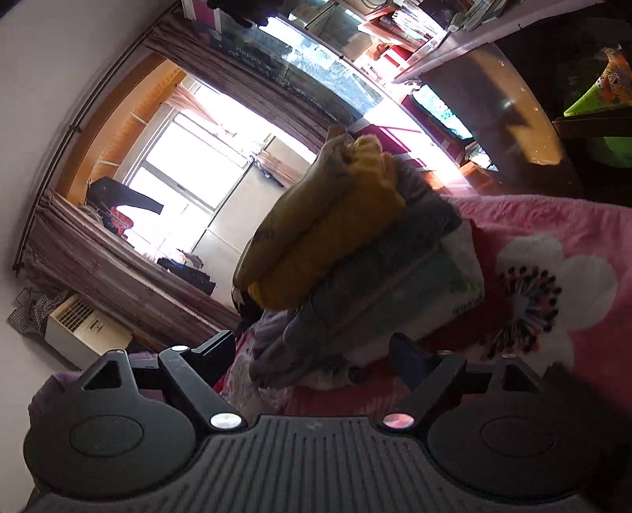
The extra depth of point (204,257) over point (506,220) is 2.87 m.
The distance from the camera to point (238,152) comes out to 3.05 m.
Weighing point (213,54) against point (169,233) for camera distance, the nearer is point (213,54).
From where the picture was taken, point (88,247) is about 1.77 m away.
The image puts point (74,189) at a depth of 1.82 m.
